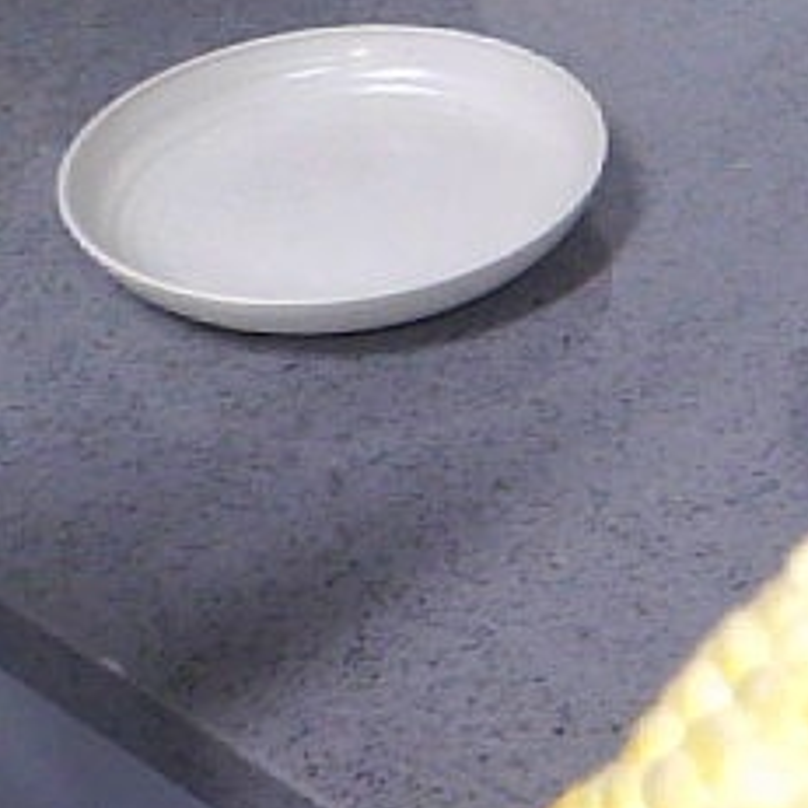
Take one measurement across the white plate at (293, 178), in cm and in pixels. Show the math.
Physical span ≈ 19.8 cm
Endpoints: (61, 178), (596, 178)
Apparent span = 596 - 61 = 535 px
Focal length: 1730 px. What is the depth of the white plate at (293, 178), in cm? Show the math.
Depth = focal length × physical span / apparent span = 1730 × 19.8 / 535 = 64.0 cm
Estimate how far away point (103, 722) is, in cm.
51.7
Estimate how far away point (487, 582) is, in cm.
50.1
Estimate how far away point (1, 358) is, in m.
0.612
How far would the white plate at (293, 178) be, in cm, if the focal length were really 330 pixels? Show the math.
Depth = focal length × physical span / apparent span = 330 × 19.8 / 535 = 12.2 cm
